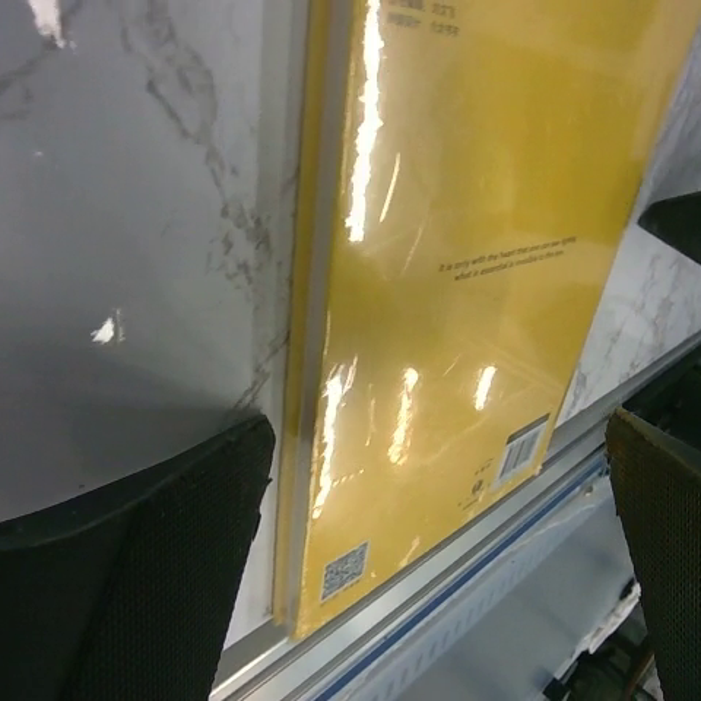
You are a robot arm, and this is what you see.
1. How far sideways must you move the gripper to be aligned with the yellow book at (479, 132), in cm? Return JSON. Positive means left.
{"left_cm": -1.2}
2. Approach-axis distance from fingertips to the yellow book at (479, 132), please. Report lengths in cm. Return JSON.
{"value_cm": 4.7}
